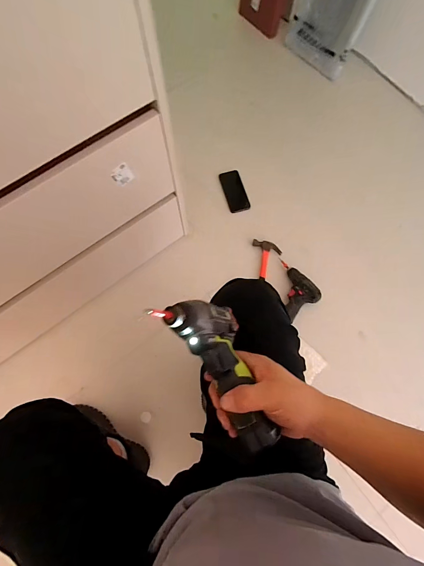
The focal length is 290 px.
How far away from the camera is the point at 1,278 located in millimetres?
666

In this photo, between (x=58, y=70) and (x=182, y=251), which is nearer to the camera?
(x=58, y=70)

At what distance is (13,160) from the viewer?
0.538 metres

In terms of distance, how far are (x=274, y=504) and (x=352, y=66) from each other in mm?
1727

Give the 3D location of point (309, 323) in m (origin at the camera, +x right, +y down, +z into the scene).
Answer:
(0.373, 0.154, 1.109)

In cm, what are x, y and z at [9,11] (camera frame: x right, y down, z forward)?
(-34.4, -46.0, 49.4)

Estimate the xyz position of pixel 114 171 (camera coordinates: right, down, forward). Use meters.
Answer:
(-0.203, -0.231, 0.605)

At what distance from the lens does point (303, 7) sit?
4.619ft

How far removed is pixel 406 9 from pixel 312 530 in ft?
5.253

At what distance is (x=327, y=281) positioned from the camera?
1038 millimetres

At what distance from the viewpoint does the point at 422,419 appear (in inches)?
33.75

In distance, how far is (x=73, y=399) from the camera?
921 millimetres

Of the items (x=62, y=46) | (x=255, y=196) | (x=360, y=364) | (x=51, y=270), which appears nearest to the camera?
(x=62, y=46)

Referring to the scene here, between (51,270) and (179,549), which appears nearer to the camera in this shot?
(179,549)

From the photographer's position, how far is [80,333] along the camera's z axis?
97.7 centimetres

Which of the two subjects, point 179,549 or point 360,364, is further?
point 360,364

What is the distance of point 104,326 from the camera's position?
3.237 ft

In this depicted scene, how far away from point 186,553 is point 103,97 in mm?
839

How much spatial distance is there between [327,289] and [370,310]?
6.10 inches

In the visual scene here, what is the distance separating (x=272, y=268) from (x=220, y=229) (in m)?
0.247

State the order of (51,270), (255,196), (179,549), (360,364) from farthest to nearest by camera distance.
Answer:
(255,196) > (360,364) > (51,270) > (179,549)

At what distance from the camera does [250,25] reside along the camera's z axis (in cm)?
162.2

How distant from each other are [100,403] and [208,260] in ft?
1.947
